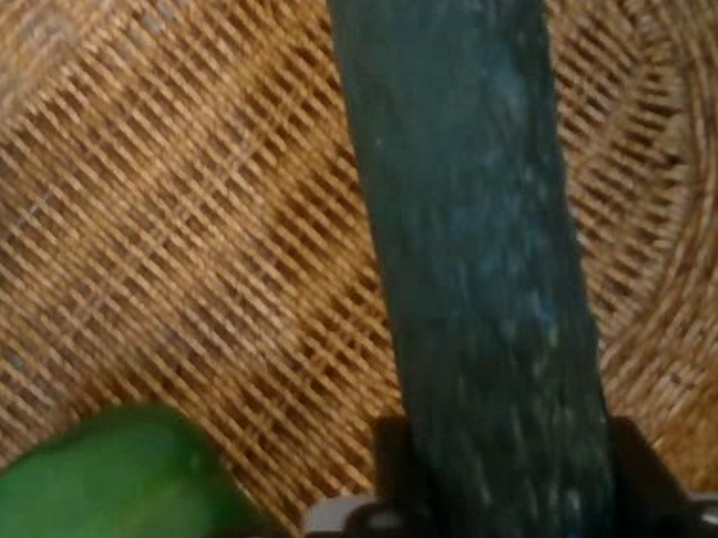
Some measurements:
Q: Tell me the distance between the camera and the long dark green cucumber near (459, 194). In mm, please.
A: roughly 154 millimetres
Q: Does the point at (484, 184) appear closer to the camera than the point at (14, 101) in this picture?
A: yes
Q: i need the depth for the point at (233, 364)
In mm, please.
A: roughly 308 millimetres
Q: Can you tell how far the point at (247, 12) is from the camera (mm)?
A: roughly 339 millimetres
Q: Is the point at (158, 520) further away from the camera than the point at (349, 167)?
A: no
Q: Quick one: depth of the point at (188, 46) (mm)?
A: roughly 337 millimetres
